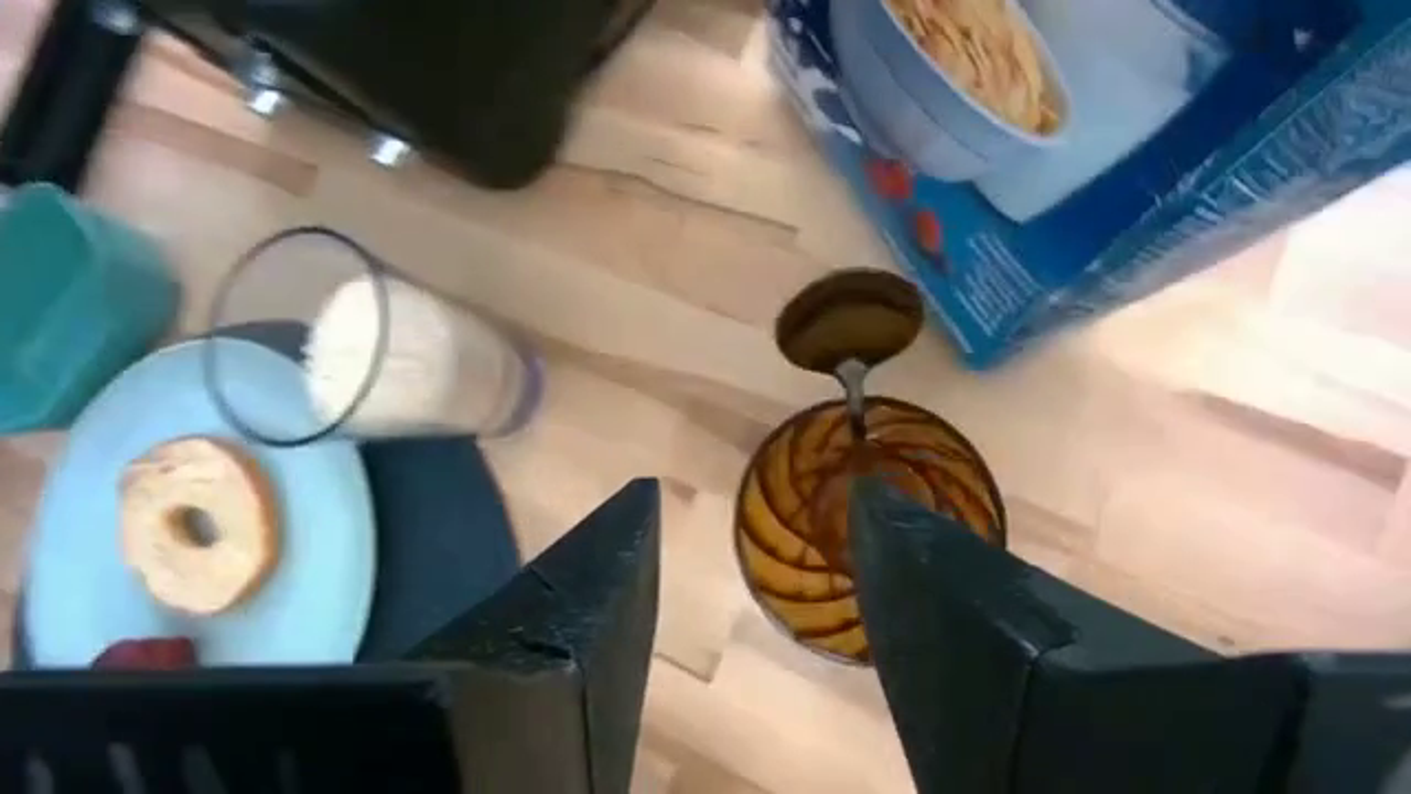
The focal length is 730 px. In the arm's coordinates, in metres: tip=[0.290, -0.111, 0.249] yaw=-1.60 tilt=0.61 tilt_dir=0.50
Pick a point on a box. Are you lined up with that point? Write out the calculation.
Box: pixel (1286, 131)
Going straight down, the gripper lands at: (904, 515)
Gap right in the image ≈ 0.101 m
Gap up in the image ≈ 0.087 m
Image right, in the arm's axes = (cos(yaw), sin(yaw)) = (cos(-1.60), sin(-1.60)) = (-0.029, -1.000)
Image up, in the arm's axes = (-sin(yaw), cos(yaw)) = (1.000, -0.029)
Move = gap right × image right + gap up × image up = 0.101 × (-0.029, -1.000) + 0.087 × (1.000, -0.029) = (0.084, -0.104) m
Target = tip + move = (0.290, -0.111) + (0.084, -0.104) = (0.374, -0.215) m
Length of the move = √(0.084² + (-0.104)²) = 0.134 m
Lined up (within 0.02 m)? 0.134 ≥ 0.02, so no
